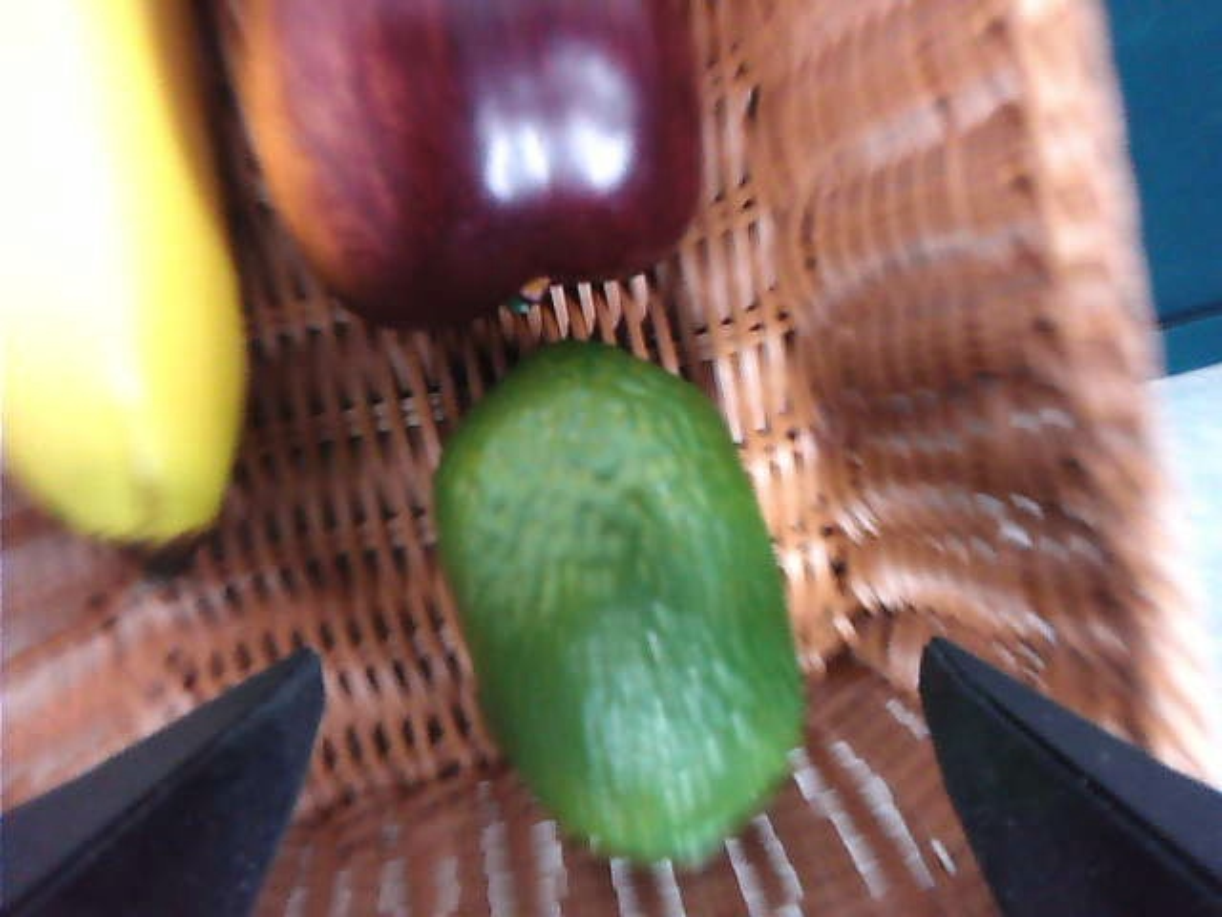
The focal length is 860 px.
If a loop walks image rows from top to bottom, which of the banana or the avocado does it hit first?
[1] the banana
[2] the avocado
=> 1
As the camera sees it, on which side, right or left, is the avocado free to be touched without a sideways swipe also catching the banana?
[1] left
[2] right
=> 2
Told to pick the object farther left in the photo, which should the robot choose: the avocado or the banana?
[1] the banana
[2] the avocado
=> 1
